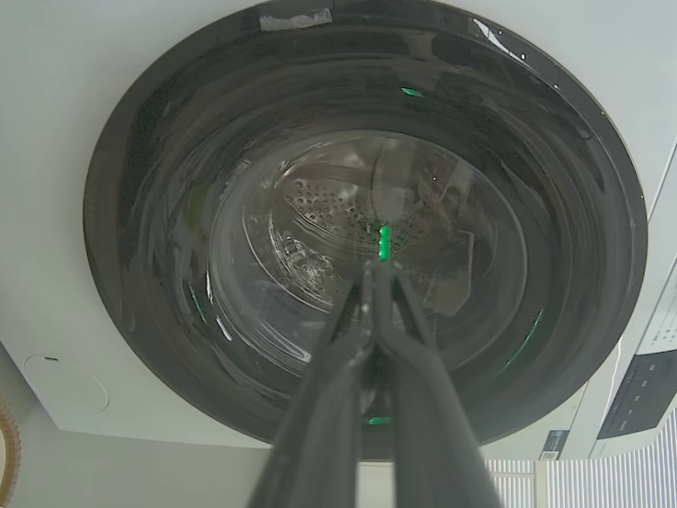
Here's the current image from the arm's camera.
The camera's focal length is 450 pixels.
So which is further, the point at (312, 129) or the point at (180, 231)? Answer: point at (180, 231)
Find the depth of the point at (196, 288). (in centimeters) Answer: 46.8
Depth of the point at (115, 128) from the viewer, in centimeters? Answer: 36.9
